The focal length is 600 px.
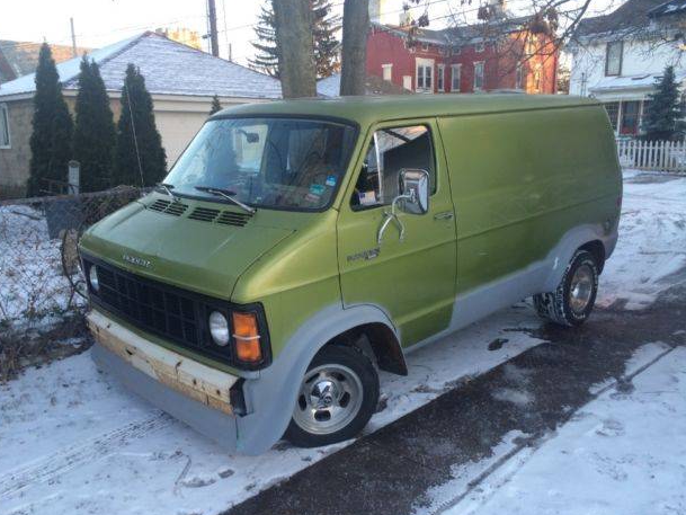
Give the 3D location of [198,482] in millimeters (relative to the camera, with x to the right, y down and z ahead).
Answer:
(-832, 1301, 3480)

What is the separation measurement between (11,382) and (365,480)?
297 cm

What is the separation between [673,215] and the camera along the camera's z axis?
10998mm

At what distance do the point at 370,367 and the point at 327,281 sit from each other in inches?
28.8

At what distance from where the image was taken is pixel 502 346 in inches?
213

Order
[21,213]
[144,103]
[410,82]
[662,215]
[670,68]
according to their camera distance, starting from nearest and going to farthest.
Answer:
[21,213], [662,215], [144,103], [670,68], [410,82]

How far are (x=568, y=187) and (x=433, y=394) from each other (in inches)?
89.6

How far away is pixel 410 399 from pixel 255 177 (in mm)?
1955

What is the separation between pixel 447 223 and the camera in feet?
13.8

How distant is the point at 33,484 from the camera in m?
3.49

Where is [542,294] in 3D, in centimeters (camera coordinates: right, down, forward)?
(185, 35, 559)

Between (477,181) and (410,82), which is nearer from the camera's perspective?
(477,181)

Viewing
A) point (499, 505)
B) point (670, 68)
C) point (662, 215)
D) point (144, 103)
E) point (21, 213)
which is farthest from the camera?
point (670, 68)

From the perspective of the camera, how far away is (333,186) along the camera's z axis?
3.62 meters

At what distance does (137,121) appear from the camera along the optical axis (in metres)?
13.1

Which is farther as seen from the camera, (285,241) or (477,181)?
(477,181)

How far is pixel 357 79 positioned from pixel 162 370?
18.1ft

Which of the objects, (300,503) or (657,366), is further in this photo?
(657,366)

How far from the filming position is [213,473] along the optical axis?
357 cm

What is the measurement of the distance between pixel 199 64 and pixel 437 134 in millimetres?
16421

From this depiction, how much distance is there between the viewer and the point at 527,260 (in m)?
5.09

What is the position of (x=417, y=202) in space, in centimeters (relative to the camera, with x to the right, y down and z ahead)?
(46, -34, 370)

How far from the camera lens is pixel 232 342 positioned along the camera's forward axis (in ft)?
10.6
